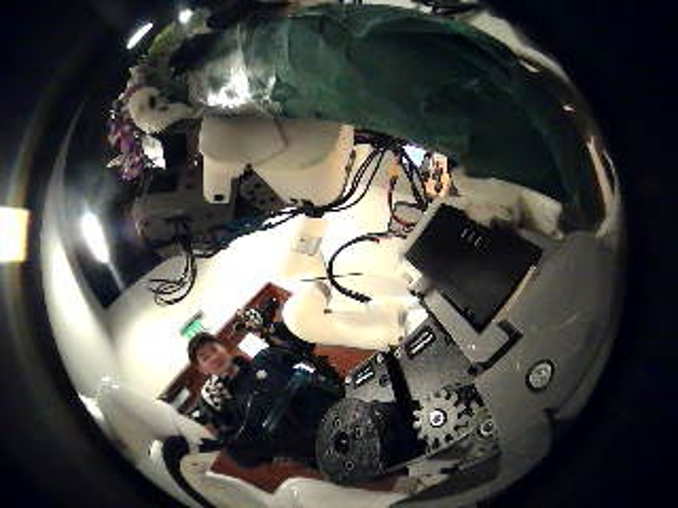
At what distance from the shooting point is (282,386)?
1.779 ft

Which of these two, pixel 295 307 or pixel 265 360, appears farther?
pixel 265 360

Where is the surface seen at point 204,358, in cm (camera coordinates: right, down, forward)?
(-60.7, 51.1, 51.7)

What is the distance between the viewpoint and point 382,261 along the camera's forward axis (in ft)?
7.342

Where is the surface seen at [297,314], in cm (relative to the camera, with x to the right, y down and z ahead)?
(-8.4, 15.0, 35.3)

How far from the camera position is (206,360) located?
0.516 meters

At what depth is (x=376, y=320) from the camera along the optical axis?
36.7cm

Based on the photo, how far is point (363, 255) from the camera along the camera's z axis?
2289 millimetres

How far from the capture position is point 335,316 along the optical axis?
37.5 centimetres

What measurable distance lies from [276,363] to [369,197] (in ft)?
7.911

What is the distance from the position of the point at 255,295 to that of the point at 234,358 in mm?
975

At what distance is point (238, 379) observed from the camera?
1.804ft

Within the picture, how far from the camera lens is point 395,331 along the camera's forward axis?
0.340 metres

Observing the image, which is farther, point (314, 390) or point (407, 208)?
point (407, 208)

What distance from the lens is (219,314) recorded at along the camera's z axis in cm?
131.4

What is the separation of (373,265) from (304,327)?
198.9cm

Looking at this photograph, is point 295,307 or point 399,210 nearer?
point 295,307

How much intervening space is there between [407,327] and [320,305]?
22.0cm

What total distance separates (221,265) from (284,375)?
1.828 m

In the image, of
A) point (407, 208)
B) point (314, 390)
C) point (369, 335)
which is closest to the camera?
point (369, 335)

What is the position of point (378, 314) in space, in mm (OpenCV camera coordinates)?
(114, 165, 387)

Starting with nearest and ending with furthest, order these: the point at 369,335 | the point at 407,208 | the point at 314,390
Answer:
the point at 369,335
the point at 314,390
the point at 407,208

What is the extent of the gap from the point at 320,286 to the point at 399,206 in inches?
74.80
